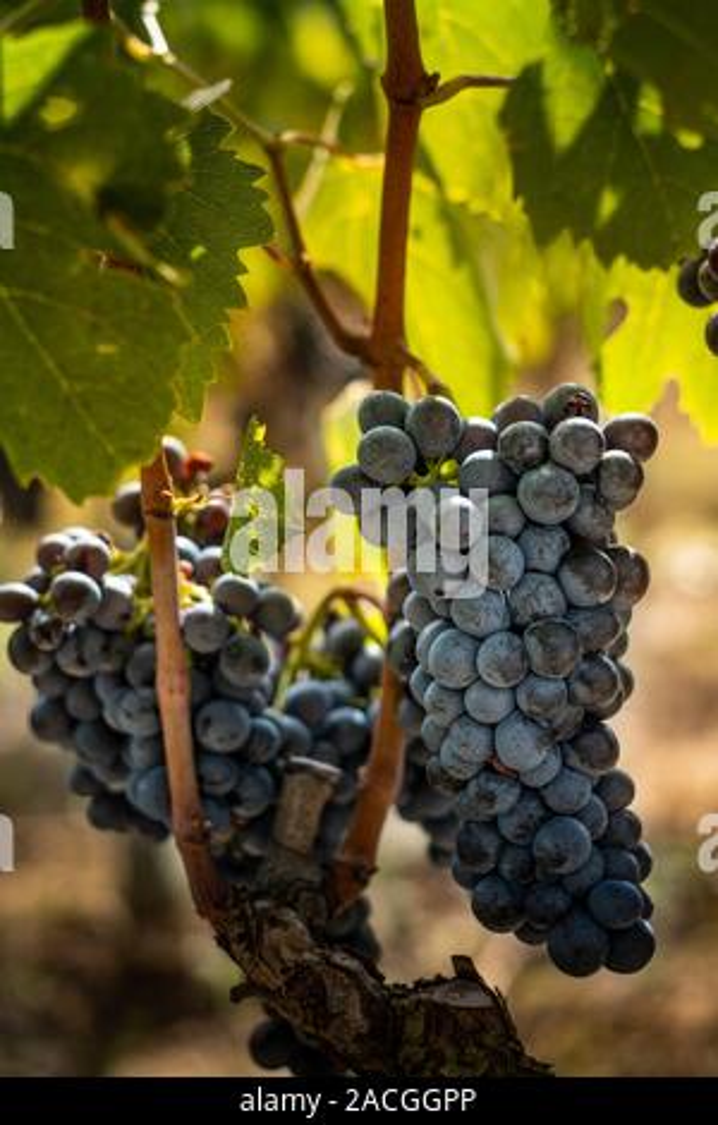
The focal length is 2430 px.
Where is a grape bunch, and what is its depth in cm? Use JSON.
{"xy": [522, 659], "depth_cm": 59.8}
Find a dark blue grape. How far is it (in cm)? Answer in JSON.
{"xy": [577, 944], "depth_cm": 61.3}
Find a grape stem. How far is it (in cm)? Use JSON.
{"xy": [175, 690], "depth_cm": 65.3}
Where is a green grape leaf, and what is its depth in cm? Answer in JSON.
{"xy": [211, 250], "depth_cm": 63.4}
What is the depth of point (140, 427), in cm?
57.7
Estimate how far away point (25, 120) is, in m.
0.55
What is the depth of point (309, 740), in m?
0.71
